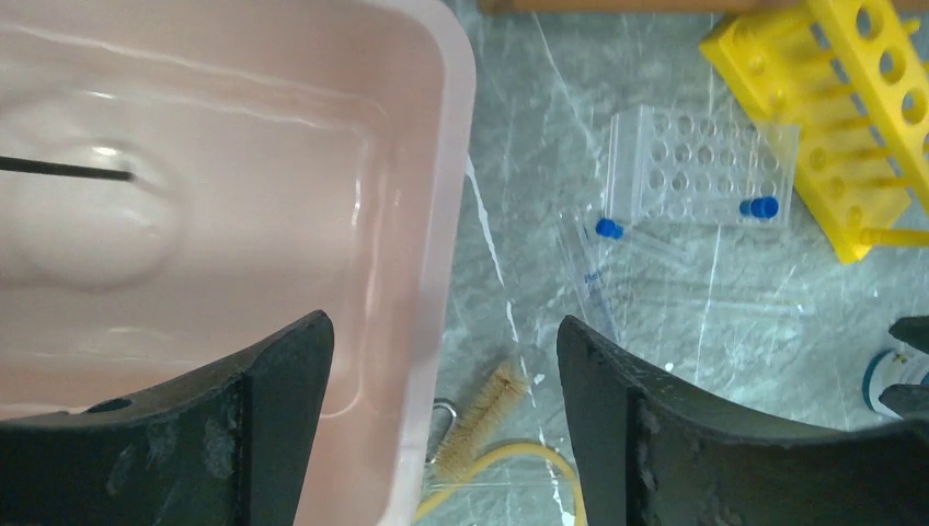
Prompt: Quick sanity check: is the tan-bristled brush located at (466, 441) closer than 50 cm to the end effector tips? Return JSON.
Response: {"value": true}

